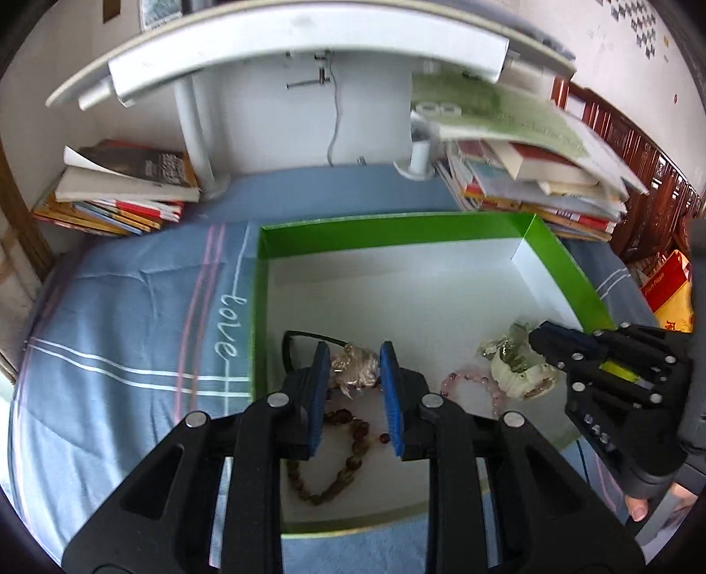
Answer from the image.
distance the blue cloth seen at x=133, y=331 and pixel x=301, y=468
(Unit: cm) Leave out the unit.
21.7
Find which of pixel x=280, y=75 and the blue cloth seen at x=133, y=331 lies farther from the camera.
pixel x=280, y=75
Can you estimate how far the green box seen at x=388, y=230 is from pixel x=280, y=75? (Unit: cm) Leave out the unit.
31.6
